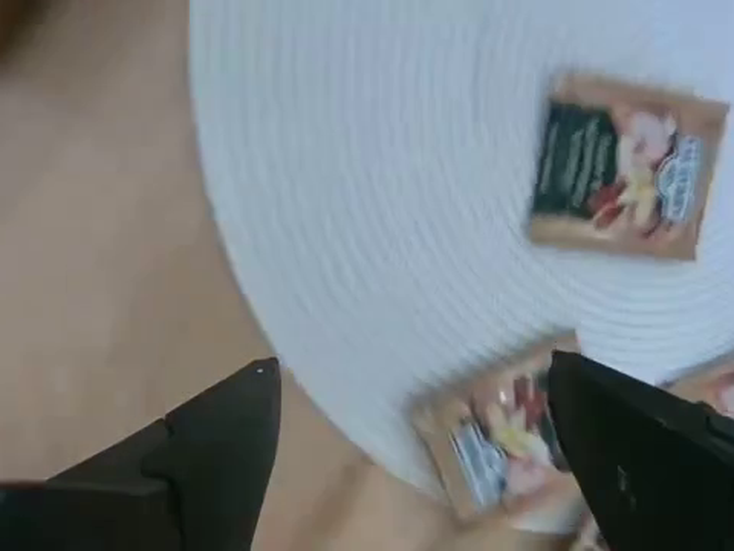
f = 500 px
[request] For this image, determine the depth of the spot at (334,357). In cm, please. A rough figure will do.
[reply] The camera is 18 cm from the spot at (334,357).
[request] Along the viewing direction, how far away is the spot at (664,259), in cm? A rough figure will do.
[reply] Looks like 21 cm.
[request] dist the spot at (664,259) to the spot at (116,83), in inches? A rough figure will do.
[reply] Just about 9 in.
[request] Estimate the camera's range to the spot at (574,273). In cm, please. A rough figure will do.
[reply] Roughly 20 cm from the viewpoint.
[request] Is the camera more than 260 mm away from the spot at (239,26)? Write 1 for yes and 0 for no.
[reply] 0
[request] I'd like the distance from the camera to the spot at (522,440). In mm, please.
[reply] Around 188 mm.
